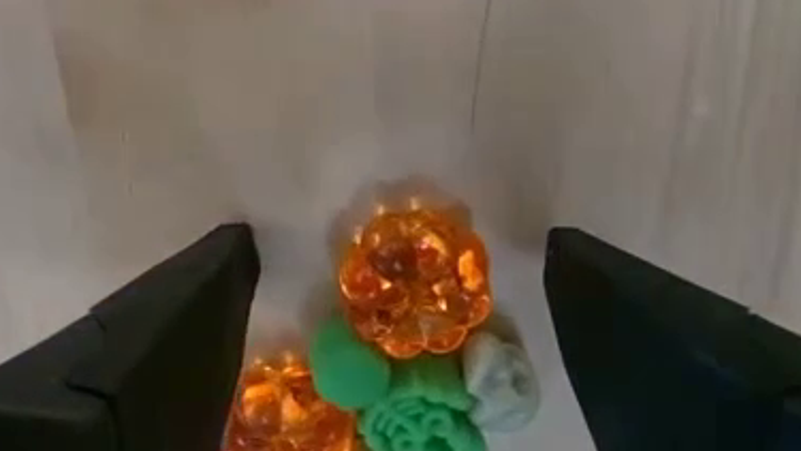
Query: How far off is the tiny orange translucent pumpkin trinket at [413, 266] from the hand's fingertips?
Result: ~0.6 cm
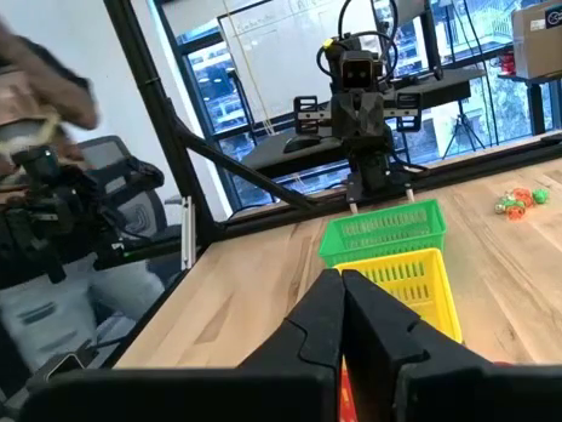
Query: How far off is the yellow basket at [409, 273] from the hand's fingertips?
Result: ~31.9 cm
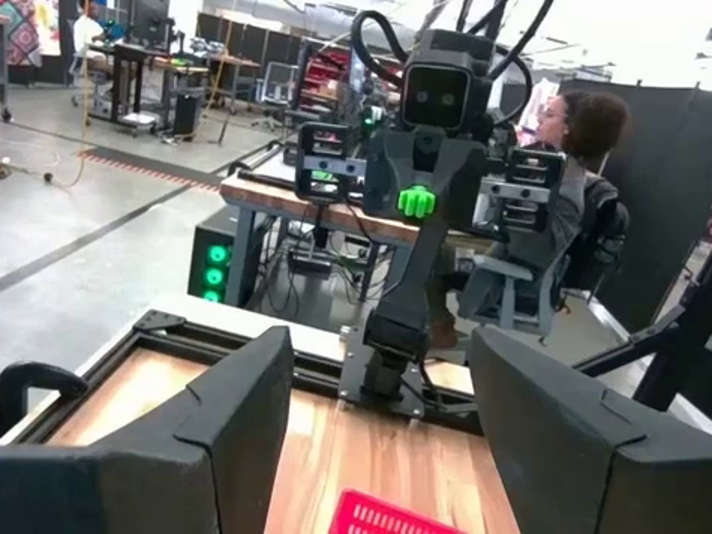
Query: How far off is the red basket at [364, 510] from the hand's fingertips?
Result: ~44.0 cm
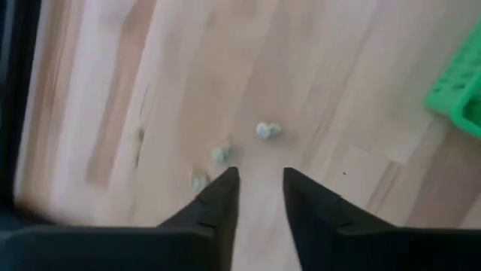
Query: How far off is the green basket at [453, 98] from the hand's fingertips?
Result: ~10.7 cm
